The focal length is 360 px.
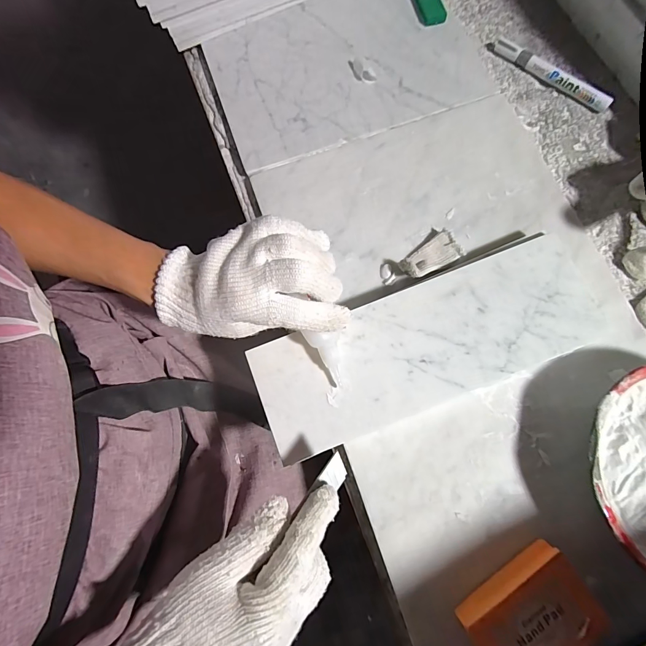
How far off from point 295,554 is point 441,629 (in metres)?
0.161

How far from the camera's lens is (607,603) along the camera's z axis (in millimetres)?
286

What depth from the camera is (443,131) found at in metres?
0.402

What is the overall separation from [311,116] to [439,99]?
146 mm

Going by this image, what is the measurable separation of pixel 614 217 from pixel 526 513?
0.313m

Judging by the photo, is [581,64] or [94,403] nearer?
[94,403]

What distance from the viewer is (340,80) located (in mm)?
414

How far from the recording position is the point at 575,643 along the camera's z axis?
0.857 ft

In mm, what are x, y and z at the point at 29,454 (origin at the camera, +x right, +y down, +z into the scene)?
(-147, 66, 176)

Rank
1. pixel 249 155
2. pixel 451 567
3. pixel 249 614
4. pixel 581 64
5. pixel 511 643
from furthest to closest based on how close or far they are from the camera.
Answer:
1. pixel 581 64
2. pixel 249 155
3. pixel 451 567
4. pixel 511 643
5. pixel 249 614

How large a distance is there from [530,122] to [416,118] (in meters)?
0.134

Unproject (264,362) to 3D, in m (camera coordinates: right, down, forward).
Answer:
(-0.052, 0.035, 0.313)

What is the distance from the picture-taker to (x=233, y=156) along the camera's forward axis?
0.413m

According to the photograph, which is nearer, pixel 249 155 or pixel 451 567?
pixel 451 567

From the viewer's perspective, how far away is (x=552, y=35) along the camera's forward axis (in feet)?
1.470

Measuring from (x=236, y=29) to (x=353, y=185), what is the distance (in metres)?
0.260

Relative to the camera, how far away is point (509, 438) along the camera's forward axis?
32.4cm

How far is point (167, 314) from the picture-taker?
0.283 metres

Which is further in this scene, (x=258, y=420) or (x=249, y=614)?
(x=258, y=420)

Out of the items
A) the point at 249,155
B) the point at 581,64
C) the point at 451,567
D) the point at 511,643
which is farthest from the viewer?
the point at 581,64

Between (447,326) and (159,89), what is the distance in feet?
6.579

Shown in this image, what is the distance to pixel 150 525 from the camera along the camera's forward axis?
0.294m

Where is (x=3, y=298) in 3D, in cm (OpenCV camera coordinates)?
(-16.8, -1.3, 18.6)
